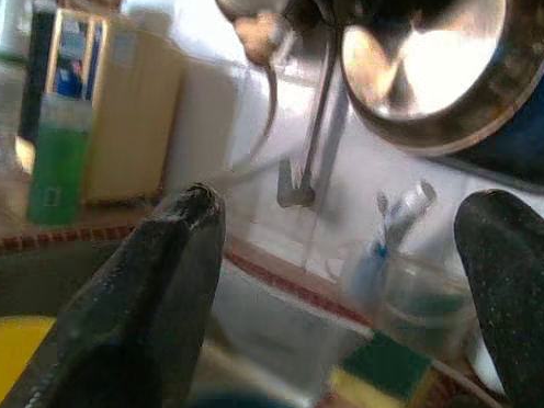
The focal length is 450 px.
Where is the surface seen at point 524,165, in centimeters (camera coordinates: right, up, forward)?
(28.1, 4.3, 46.9)

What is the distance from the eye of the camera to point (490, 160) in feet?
1.609

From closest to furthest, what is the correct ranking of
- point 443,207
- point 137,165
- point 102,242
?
1. point 443,207
2. point 102,242
3. point 137,165

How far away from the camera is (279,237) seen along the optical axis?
70.3 cm

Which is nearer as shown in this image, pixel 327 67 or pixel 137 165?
pixel 327 67

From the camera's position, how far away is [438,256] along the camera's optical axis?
568 millimetres

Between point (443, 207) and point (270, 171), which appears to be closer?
point (443, 207)

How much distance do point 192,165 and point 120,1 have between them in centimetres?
32.3

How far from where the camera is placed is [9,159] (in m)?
0.805

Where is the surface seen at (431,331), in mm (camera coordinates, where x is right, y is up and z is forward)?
(171, -136, 467)

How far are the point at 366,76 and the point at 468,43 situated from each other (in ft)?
0.438

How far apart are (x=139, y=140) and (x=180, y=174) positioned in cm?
10.3

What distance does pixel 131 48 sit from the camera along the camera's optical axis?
0.663 metres

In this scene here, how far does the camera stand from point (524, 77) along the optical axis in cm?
43.3

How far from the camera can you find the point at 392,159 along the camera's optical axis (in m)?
0.594

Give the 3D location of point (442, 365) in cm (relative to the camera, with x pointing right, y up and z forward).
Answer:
(17.9, -17.0, 46.0)

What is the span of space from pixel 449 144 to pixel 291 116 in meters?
0.259

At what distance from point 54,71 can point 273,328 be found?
0.518m

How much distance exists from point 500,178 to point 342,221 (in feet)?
0.732

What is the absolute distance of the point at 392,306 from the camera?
48.8 centimetres

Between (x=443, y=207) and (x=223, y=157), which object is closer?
(x=443, y=207)

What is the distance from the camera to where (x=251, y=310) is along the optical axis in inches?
24.64

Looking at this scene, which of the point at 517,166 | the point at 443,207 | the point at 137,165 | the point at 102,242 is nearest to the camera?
the point at 517,166
